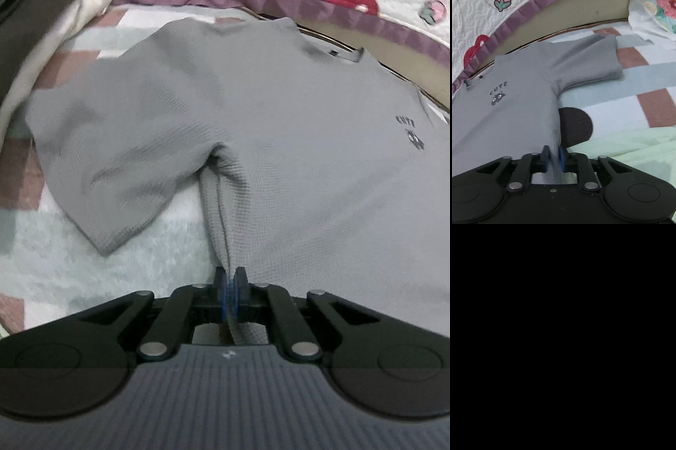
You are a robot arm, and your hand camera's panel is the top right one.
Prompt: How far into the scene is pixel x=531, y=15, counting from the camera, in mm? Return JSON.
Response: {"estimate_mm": 303}

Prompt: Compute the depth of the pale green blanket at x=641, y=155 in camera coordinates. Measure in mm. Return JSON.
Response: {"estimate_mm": 133}

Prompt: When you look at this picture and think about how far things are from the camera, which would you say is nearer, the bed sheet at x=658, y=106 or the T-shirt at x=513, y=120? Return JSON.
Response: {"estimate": "bed sheet"}

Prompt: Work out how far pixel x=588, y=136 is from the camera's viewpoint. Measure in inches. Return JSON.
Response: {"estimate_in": 6.9}

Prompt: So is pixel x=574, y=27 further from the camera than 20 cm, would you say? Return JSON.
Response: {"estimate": true}

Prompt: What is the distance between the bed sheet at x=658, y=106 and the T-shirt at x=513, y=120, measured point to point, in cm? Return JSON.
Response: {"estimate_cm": 24.5}

